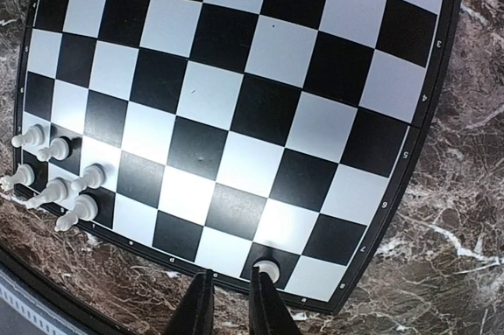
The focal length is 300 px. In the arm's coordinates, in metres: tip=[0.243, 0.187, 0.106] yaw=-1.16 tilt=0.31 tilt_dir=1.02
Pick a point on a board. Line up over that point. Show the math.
Board: pixel (221, 98)
Where the gripper would land: (256, 197)
Offset right in the picture ≈ -0.019 m
Offset up in the picture ≈ 0.056 m
Picture right, in the arm's axes = (cos(yaw), sin(yaw)) = (cos(-1.16), sin(-1.16)) = (0.399, -0.917)
Picture up, in the arm's axes = (-sin(yaw), cos(yaw)) = (0.917, 0.399)
Move = offset right × picture right + offset up × picture up = -0.019 × (0.399, -0.917) + 0.056 × (0.917, 0.399) = (0.044, 0.040) m
Goal = tip + move = (0.243, 0.187) + (0.044, 0.040) = (0.287, 0.227) m
Distance to move = √(0.044² + 0.040²) = 0.059 m
Lined up already (within 0.02 m)? 0.059 ≥ 0.02, so no
